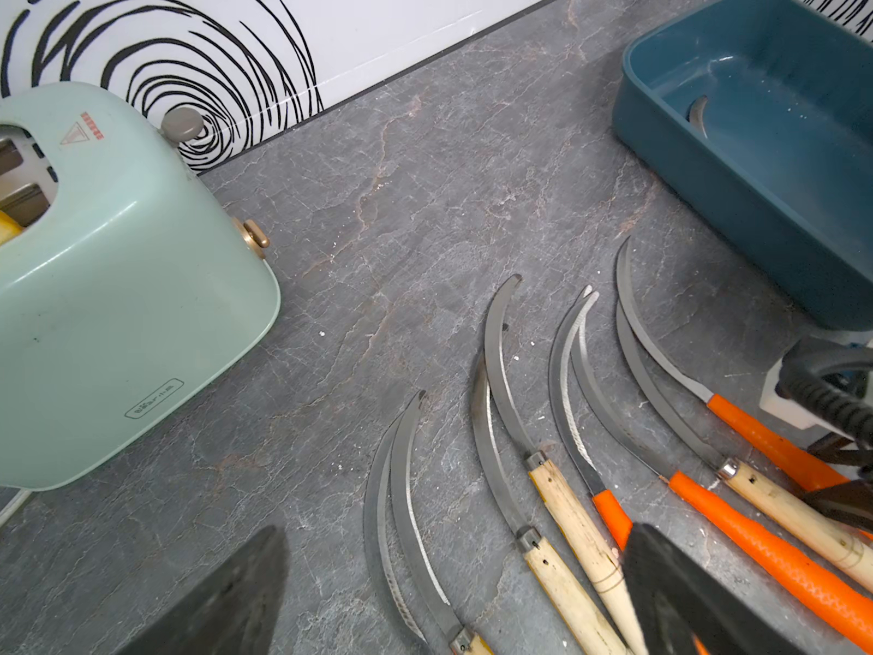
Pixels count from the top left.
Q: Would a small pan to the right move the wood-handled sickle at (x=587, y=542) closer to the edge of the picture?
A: no
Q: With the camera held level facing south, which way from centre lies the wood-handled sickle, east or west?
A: west
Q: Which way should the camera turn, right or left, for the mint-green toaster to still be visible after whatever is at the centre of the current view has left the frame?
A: left
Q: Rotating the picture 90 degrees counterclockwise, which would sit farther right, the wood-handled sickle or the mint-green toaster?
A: the wood-handled sickle
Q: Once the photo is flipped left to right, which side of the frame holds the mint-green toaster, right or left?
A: right
